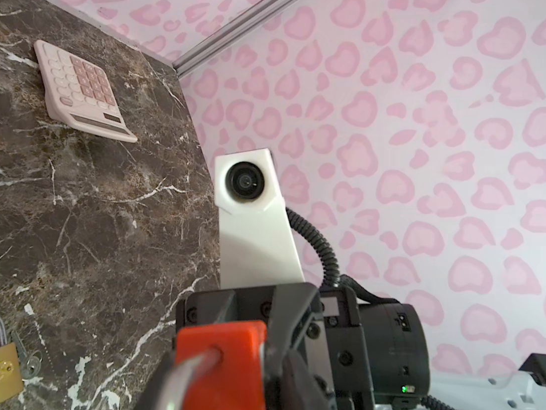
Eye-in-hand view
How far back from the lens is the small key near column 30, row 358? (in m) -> 0.292 m.
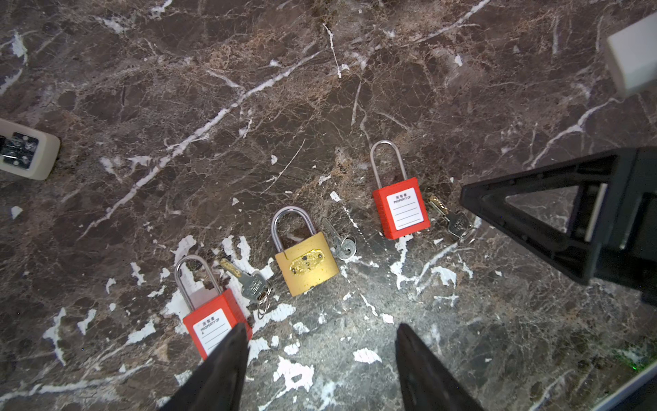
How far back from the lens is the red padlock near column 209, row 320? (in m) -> 0.192 m.
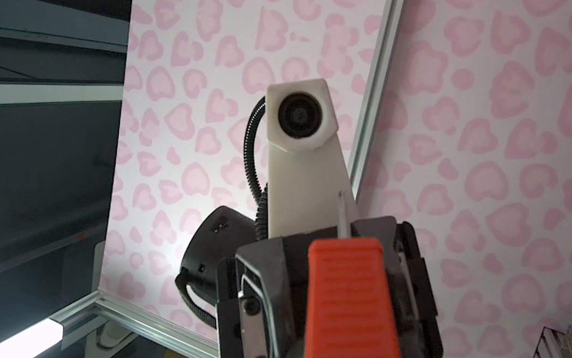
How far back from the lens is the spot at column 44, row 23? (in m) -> 2.413 m.
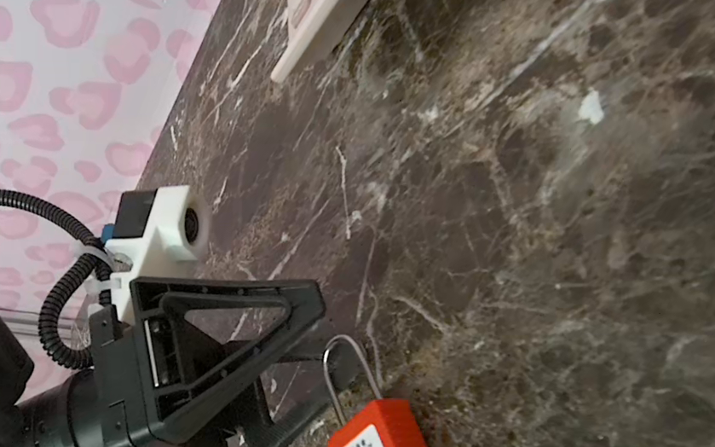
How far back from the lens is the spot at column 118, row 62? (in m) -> 0.599 m.
